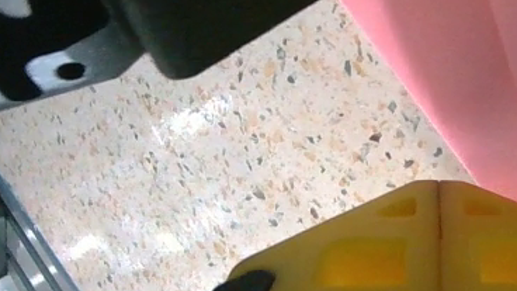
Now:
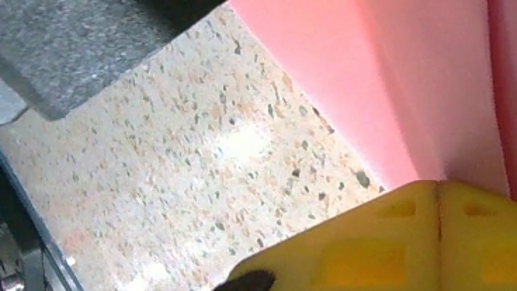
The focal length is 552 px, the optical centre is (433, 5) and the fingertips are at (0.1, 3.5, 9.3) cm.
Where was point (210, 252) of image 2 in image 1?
[241, 222]
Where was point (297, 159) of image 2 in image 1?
[378, 122]
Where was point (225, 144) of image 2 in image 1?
[278, 104]
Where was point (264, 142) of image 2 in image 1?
[335, 103]
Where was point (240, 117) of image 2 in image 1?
[304, 75]
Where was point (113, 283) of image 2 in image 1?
[101, 254]
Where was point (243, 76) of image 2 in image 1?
[313, 29]
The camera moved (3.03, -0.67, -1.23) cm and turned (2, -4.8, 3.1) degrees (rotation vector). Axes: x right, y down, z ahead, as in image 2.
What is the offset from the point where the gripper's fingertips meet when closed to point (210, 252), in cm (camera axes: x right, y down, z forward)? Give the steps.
Same point in image 1: (241, 222)
Lens distortion: small
Corrected for the turn = (241, 222) rotated by (-2, 4.8, -3.1) degrees = (301, 248)
Disparity in x = 301 − 210 = 91 px
Pixels from centre = 301 − 433 = -132 px
Depth = (focal length × move right − pixels from centre × move ahead) / disparity = (552 × 3.03 − (-132) × (-1.23)) / 91 = (1672.56 − 162.36) / 91 = 1510.2 / 91 = 16.6 cm
Right of the camera = (x − centre x) × depth / focal length = (210 − 433) × 16.6 / 552 = -6.7 cm
Down from the camera = (y − centre y) × depth / focal length = (252 − 5) × 16.6 / 552 = 7.4 cm
From the fingertips = (right, down, depth) − fingertips = (-6.7, 7.4, 16.6) − (0.1, 3.5, 9.3) = (-6.8, 3.9, 7.3) cm
Between the fingers? no
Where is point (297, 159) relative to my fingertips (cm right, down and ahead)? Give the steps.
Same point in image 1: (378, 122)
Lens distortion: small
Corrected for the turn = (378, 122) rotated by (-2, 4.8, -3.1) degrees = (431, 143)
Disparity in x = 431 − 297 = 134 px
Pixels from centre = 431 − 433 = -2 px
Depth = (focal length × move right − pixels from centre × move ahead) / disparity = (552 × 3.03 − (-2) × (-1.23)) / 134 = (1672.56 − 2.46) / 134 = 1670.1 / 134 = 12.5 cm
Right of the camera = (x − centre x) × depth / focal length = (297 − 433) × 12.5 / 552 = -3.1 cm
Down from the camera = (y − centre y) × depth / focal length = (159 − 5) × 12.5 / 552 = 3.5 cm
From the fingertips = (right, down, depth) − fingertips = (-3.1, 3.5, 12.5) − (0.1, 3.5, 9.3) = (-3.2, 0.0, 3.2) cm
Between the fingers? no
